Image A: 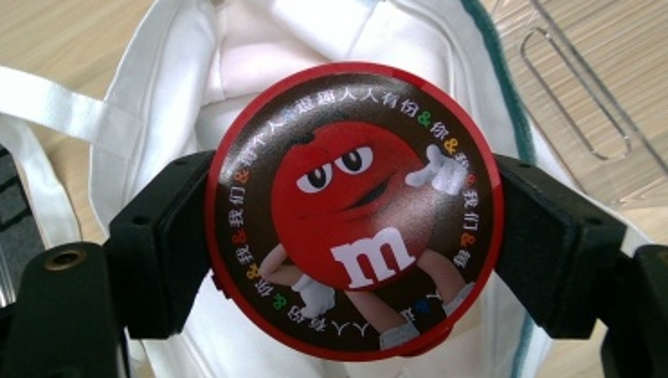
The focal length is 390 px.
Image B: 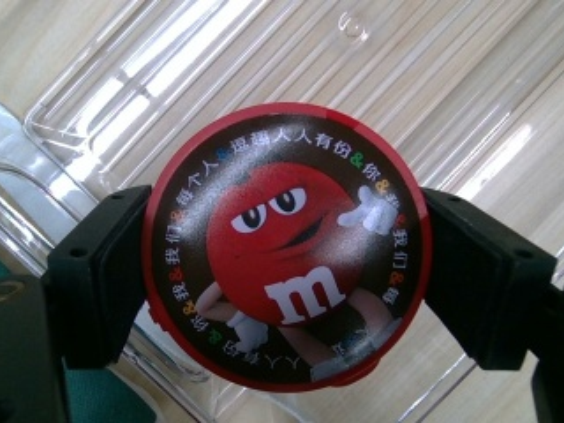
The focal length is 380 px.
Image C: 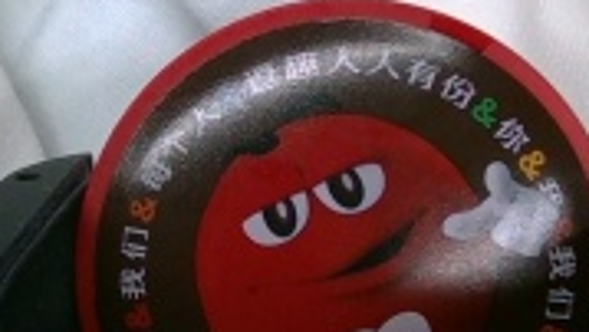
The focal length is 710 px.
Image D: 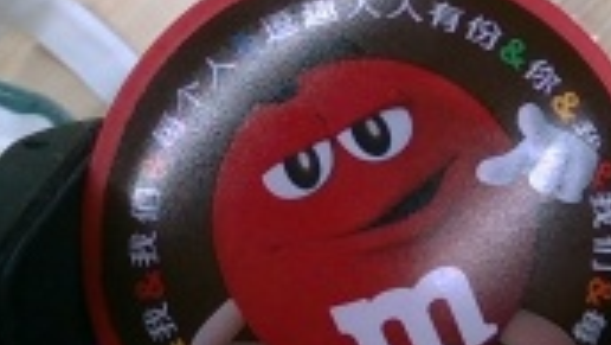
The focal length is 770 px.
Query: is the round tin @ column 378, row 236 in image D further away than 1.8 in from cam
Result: Yes.
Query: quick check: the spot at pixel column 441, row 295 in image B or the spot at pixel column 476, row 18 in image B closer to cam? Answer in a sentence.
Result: The closer one is the spot at pixel column 441, row 295 in image B.
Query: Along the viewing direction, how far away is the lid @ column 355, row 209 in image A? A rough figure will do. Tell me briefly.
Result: Depth: 3 in.
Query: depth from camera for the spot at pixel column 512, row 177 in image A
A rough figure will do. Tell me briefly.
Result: 3 in or so.
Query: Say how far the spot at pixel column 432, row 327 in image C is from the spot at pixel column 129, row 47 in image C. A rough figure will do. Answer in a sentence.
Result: I'd say 4 in.
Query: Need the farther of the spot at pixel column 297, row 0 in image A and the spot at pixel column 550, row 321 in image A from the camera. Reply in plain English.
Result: Looks like the spot at pixel column 297, row 0 in image A.
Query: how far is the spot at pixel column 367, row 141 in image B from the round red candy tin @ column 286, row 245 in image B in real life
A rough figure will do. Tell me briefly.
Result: Close to 1 in.
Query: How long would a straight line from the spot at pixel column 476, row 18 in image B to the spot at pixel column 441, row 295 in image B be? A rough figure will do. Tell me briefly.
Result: Just about 6 in.
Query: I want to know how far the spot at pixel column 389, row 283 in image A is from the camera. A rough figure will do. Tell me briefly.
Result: Looks like 3 in.
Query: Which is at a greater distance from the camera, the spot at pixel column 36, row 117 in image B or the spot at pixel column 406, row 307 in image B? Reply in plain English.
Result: Farther: the spot at pixel column 36, row 117 in image B
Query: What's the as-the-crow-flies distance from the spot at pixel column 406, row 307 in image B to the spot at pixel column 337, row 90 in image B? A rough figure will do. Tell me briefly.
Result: Roughly 4 in.
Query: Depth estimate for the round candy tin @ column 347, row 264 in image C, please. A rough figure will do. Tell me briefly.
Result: 3 in from the camera.
